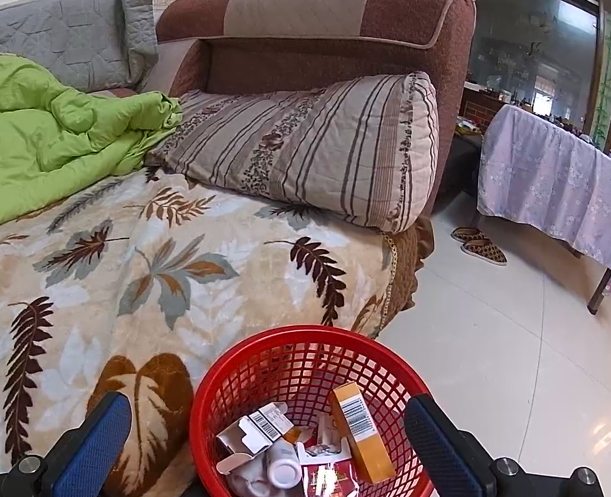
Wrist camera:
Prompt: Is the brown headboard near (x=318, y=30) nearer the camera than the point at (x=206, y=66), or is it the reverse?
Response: The brown headboard near (x=318, y=30)

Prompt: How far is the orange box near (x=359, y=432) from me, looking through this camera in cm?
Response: 26.9 cm

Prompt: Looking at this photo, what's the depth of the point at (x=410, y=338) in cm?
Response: 94.0 cm

